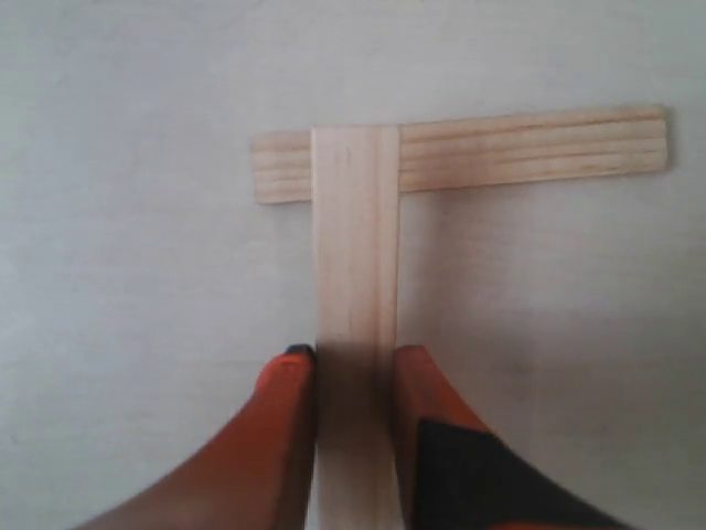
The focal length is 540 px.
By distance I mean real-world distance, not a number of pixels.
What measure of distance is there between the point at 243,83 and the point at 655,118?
0.11 m

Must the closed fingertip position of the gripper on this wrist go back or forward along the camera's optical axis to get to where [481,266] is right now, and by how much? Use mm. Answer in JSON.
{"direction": "forward", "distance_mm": 31}

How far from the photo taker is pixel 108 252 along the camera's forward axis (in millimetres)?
144

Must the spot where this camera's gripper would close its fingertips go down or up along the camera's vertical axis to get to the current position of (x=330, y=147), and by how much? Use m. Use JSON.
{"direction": "up", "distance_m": 0.049}

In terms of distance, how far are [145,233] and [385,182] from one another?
0.07 meters

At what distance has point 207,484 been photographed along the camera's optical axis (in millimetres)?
67

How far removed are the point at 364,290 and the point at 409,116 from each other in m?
0.06

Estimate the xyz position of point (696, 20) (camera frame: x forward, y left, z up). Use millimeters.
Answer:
(154, -97, 62)

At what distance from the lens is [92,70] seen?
14.2cm

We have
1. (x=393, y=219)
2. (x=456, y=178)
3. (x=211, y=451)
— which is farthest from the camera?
(x=456, y=178)

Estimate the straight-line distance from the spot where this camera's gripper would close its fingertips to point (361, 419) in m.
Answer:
0.01

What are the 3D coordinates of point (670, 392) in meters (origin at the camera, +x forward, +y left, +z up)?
(0.157, -0.091, -0.043)

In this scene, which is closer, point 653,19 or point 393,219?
point 393,219

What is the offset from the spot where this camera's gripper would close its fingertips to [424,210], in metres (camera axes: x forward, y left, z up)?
(0.029, -0.018, 0.040)

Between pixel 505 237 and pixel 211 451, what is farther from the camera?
pixel 505 237

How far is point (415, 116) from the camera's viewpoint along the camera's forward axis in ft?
0.48

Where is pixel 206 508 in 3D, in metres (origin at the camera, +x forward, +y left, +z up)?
(0.062, 0.016, -0.030)

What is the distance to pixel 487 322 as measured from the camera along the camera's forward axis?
152 mm

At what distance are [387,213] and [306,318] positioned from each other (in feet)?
0.18

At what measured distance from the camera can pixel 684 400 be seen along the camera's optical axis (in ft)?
0.52

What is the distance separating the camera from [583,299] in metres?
0.15

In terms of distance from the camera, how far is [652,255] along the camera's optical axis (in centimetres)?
15.4

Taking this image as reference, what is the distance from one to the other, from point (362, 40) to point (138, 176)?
0.229ft

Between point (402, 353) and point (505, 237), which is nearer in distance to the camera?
point (402, 353)

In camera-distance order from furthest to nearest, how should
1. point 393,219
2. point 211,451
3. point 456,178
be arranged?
point 456,178, point 393,219, point 211,451

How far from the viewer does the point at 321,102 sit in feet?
0.48

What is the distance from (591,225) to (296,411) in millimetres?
104
